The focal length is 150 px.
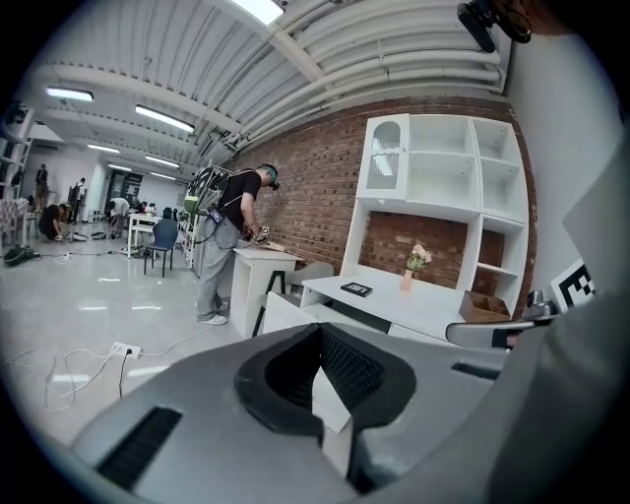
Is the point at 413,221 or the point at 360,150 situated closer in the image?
the point at 413,221

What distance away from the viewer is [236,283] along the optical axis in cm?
122.8

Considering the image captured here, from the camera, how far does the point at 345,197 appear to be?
1.292 meters

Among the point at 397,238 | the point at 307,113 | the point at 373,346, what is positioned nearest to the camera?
the point at 373,346

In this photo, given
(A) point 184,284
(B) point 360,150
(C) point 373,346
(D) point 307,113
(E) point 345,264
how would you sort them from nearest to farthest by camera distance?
(C) point 373,346
(E) point 345,264
(B) point 360,150
(D) point 307,113
(A) point 184,284

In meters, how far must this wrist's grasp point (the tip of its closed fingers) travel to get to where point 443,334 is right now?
0.480

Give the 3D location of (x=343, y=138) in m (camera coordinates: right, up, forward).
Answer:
(0.274, 1.184, 1.339)

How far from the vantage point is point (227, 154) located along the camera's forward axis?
2839mm

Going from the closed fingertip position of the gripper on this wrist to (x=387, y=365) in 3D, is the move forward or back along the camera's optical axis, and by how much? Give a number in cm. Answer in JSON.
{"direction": "back", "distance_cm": 5.7}

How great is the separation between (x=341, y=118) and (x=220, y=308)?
99.22 inches

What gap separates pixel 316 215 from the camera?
1461 millimetres

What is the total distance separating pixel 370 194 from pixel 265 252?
1.007m

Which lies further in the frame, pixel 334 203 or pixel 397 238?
pixel 334 203

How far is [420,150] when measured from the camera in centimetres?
85.2

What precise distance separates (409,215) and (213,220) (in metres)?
1.465

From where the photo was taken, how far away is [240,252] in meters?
1.106

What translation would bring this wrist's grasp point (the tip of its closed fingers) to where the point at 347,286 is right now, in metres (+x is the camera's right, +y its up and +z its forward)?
(0.132, -0.112, 0.544)

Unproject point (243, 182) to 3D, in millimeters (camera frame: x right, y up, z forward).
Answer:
(-587, 544, 1060)

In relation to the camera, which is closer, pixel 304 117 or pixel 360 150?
pixel 360 150

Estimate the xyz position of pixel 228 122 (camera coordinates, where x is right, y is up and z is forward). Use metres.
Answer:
(-1.661, 2.417, 2.036)

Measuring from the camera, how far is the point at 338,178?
4.421ft

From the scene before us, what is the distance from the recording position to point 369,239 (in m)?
1.141

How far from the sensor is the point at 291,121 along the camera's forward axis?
5.458 feet

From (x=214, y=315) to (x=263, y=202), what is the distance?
5.231 feet

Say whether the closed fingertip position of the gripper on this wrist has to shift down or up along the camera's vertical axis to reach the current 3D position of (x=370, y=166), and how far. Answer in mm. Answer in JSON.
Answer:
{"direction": "up", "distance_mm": 585}

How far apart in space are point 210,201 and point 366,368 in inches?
51.57

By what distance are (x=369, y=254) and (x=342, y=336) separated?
3.677 feet
